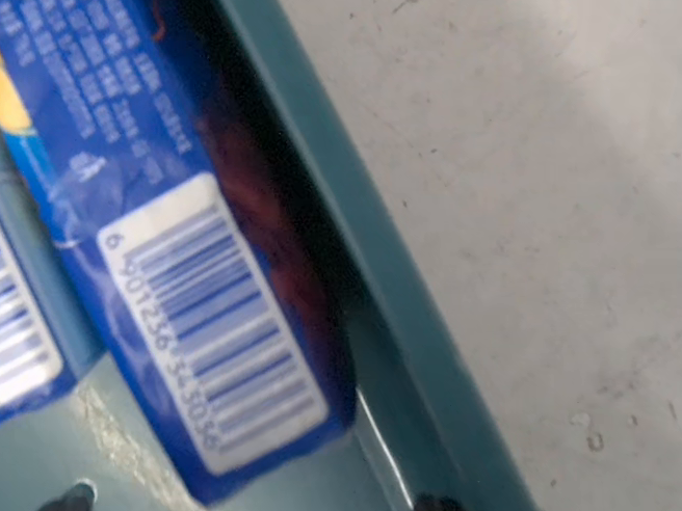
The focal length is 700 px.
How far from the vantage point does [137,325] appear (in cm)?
9.4

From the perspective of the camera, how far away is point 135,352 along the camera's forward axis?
0.10m

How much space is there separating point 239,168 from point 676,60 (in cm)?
9.2

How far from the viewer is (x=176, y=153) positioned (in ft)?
0.30

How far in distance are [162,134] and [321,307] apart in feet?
0.11

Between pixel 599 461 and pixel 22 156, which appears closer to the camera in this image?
pixel 22 156

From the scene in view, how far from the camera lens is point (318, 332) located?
0.328 ft

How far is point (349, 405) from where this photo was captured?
3.96 inches

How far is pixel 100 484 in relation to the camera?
6.05 inches

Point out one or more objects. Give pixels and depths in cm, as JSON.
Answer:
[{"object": "end pack", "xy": [195, 251], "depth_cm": 9.3}]

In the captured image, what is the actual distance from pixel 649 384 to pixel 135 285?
0.11m

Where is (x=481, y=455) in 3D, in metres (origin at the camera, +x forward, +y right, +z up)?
(0.082, 0.014, -0.019)

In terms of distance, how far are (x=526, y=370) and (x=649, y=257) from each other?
32mm

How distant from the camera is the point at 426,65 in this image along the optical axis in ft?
0.45

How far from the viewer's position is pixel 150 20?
0.290 ft

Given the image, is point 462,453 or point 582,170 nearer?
point 462,453

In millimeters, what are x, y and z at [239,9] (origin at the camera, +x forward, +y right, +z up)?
(75, -12, 26)
